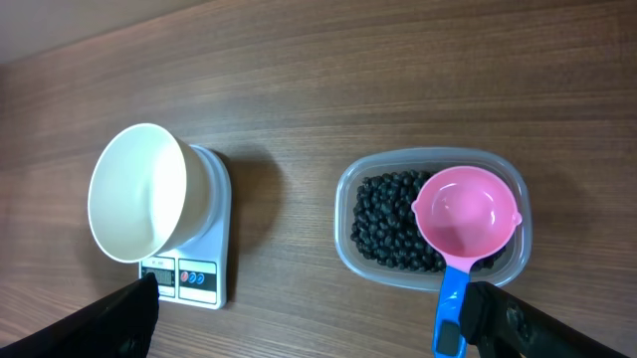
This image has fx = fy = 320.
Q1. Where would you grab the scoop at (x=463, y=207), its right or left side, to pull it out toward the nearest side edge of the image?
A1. Right

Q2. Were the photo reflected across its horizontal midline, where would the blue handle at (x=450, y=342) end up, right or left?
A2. Right

